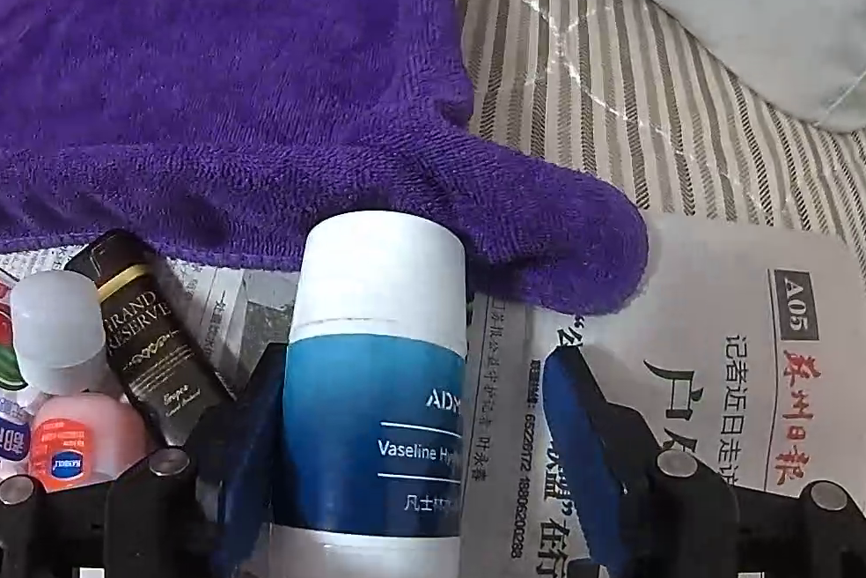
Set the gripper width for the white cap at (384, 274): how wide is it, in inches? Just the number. 1.3
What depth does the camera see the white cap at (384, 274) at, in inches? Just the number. 3.9
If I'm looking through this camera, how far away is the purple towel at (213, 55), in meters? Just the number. 0.174
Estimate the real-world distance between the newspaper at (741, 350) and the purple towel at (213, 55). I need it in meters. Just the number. 0.188
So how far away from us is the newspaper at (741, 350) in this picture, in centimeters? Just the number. 11.9
